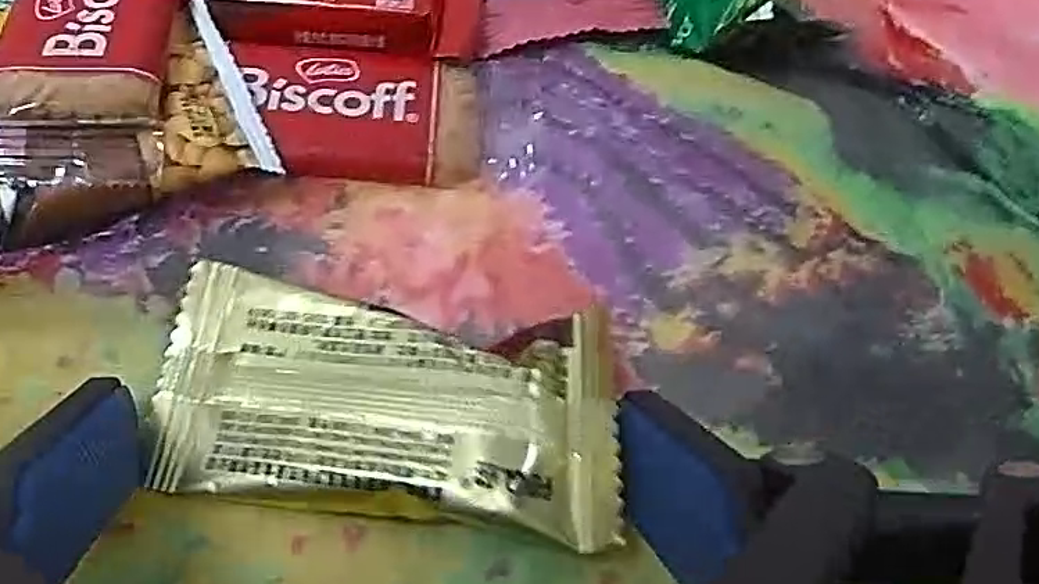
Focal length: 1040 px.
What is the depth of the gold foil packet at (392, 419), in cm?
15.4
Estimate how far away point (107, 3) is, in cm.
20.5
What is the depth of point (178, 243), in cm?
18.7
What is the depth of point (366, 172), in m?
0.203
